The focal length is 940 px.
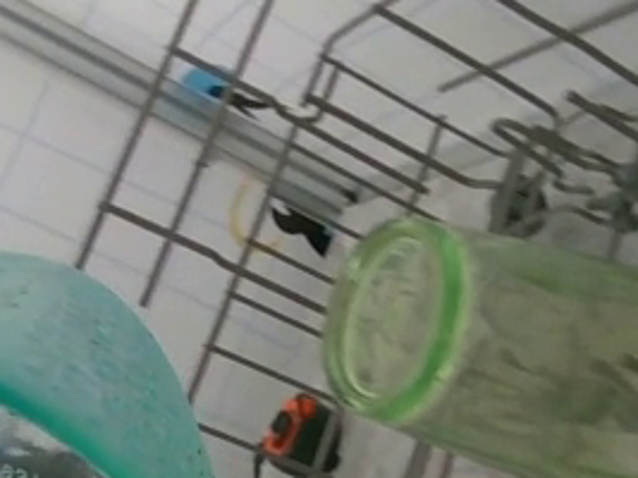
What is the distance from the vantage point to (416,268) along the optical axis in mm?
277

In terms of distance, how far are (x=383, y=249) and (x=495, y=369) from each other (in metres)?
0.053

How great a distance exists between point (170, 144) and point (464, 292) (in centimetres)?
63.0

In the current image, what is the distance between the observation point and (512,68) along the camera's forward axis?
2.074 feet

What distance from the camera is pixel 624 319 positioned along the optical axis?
27.9 cm

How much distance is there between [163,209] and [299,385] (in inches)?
8.00

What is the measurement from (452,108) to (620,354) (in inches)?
17.77

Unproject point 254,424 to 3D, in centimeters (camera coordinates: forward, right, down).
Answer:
(85.6, -6.1, 17.0)

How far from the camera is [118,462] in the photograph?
0.241 ft

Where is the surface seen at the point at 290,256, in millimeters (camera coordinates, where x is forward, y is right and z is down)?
(894, -29, 17)

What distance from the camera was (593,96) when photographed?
2.046 ft

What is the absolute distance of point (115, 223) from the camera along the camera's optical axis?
820mm

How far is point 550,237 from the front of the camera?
21.86 inches

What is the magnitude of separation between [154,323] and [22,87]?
23.8 centimetres

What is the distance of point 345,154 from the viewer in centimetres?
85.2

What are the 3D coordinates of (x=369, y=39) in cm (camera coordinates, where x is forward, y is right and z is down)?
(65.9, 3.3, -13.8)

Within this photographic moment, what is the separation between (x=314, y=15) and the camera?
0.656 m
